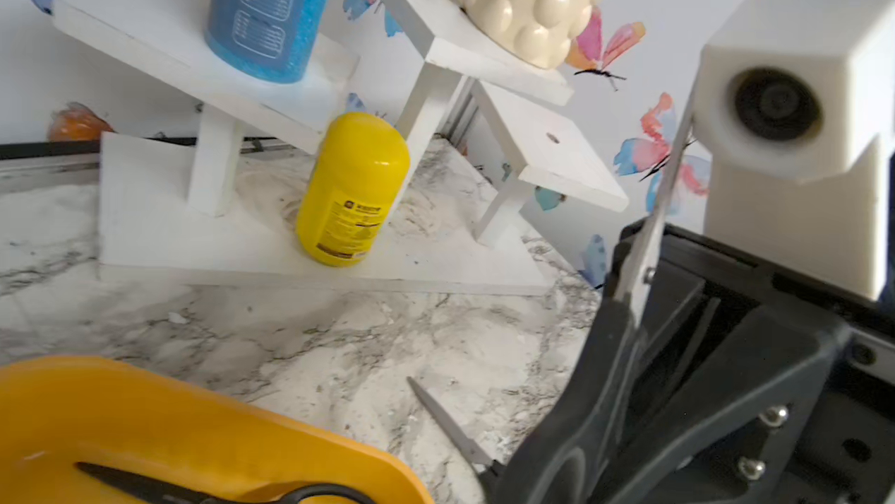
**Question:** the yellow bottle how wide
Answer in mm.
**Answer:** 69

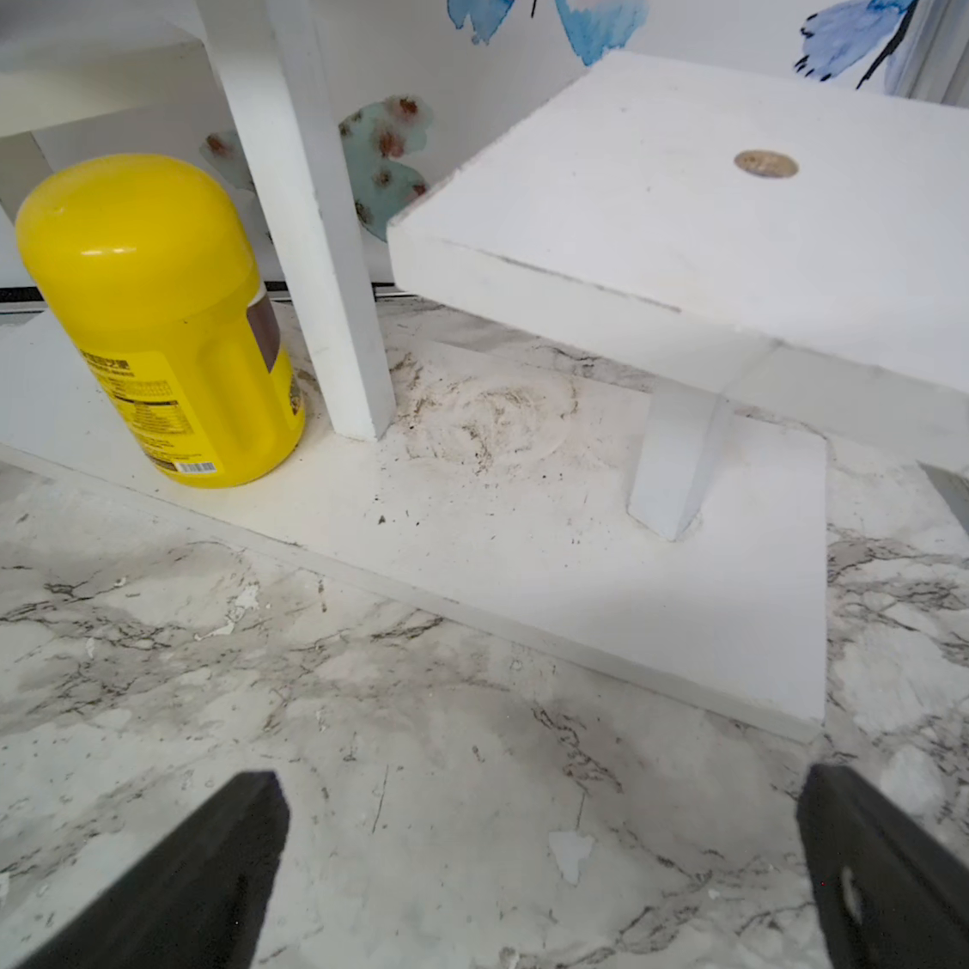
**Question:** the yellow canister at (135, 247) how wide
Answer in mm.
**Answer:** 71

